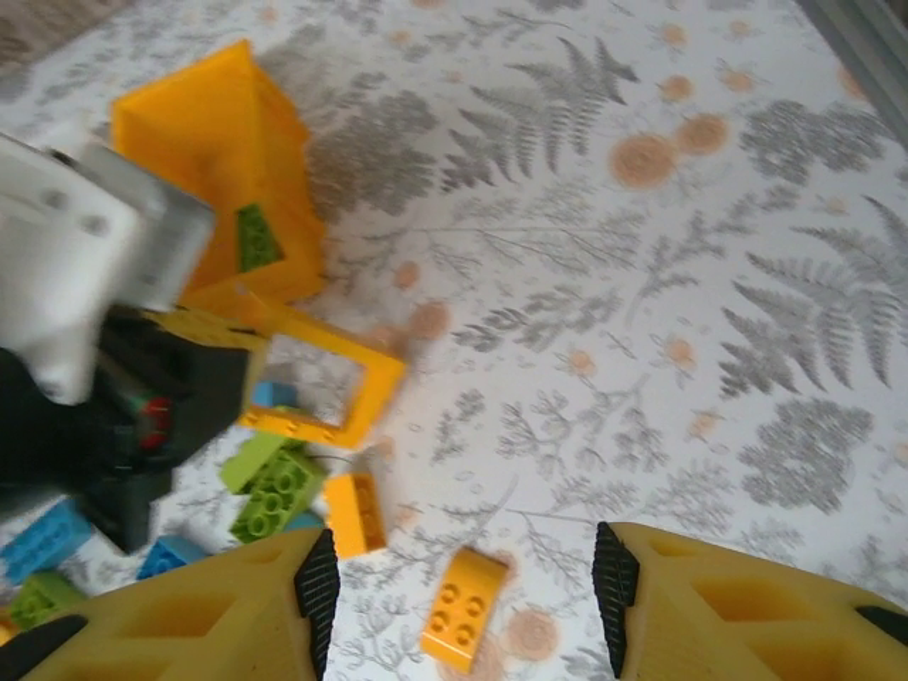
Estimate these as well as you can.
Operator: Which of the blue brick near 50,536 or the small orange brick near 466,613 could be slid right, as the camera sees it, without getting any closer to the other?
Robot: the small orange brick
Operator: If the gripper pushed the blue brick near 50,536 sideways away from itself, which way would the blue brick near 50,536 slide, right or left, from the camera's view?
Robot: left
